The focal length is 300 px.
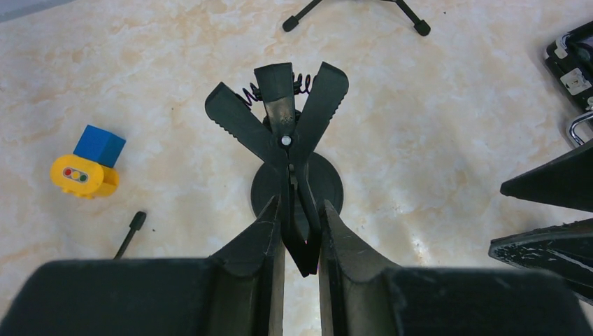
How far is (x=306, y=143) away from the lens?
112 mm

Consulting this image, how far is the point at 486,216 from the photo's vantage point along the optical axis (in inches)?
14.25

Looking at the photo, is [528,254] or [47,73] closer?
[528,254]

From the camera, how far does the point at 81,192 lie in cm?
33.6

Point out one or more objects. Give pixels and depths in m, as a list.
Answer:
- spring clip (280,104): 0.110 m
- round-base stand (329,186): 0.361 m

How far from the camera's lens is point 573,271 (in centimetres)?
18.9

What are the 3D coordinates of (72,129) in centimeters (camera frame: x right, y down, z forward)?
(-29.5, -5.0, 38.5)

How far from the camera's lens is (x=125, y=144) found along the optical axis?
381 millimetres

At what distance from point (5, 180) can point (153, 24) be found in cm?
27.4

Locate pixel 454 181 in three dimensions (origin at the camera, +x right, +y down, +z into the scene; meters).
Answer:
(0.189, 0.017, 0.371)

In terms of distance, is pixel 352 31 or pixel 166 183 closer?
pixel 166 183

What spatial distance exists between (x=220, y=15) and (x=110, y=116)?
20.3 centimetres

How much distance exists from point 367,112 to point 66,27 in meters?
0.435

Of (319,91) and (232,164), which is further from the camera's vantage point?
(232,164)

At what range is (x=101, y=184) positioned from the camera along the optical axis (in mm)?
338

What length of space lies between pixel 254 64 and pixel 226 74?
40mm

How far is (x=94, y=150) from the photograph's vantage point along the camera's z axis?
13.60 inches

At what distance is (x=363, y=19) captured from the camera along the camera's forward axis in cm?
42.2
